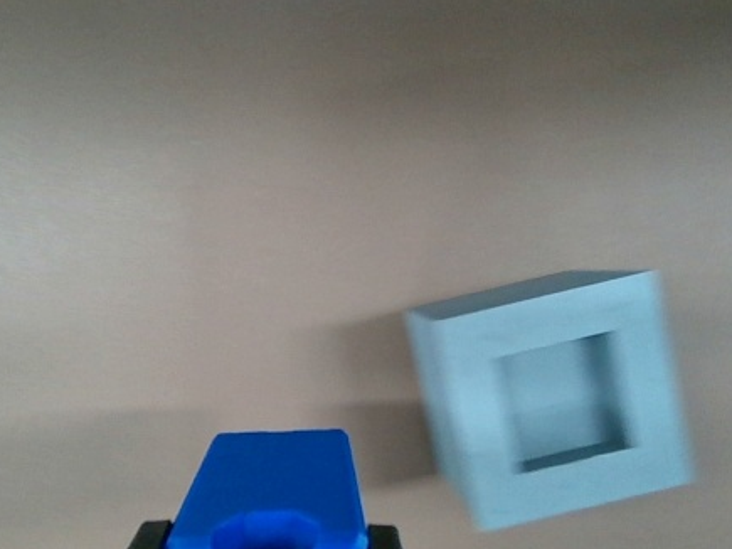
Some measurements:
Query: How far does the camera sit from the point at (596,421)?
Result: It's roughly 28.1 centimeters from the lens.
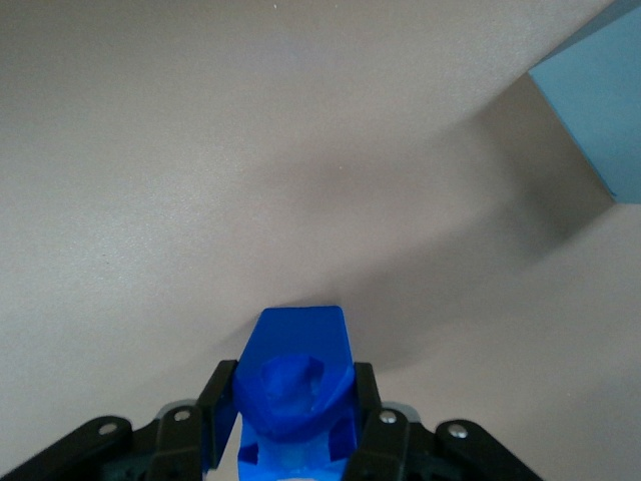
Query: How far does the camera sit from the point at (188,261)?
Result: It's roughly 20.9 centimeters from the lens.
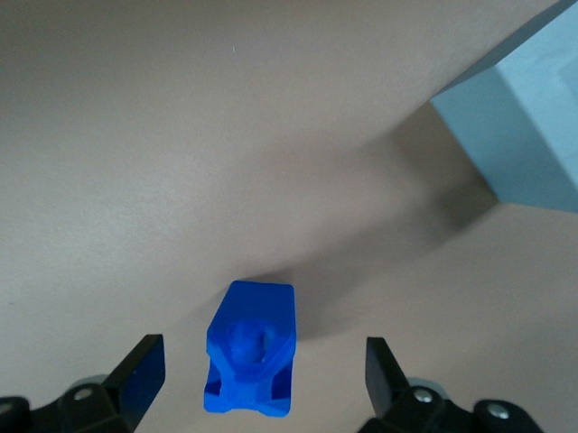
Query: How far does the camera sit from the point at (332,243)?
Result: It's roughly 24.5 centimeters from the lens.
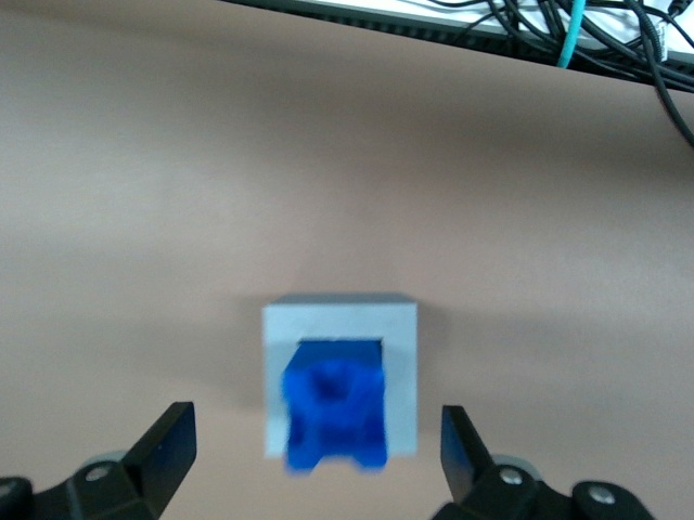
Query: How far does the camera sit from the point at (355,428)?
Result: It's roughly 20.2 centimeters from the lens.
